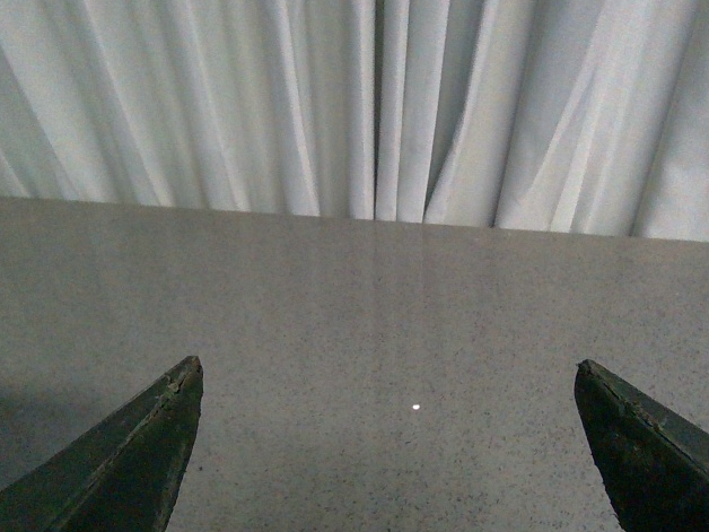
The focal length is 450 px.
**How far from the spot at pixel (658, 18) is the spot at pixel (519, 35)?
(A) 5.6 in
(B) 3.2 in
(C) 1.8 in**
A

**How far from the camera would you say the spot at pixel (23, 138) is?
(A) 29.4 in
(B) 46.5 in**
A

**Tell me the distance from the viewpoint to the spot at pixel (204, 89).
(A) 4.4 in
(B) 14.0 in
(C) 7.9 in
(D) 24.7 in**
D

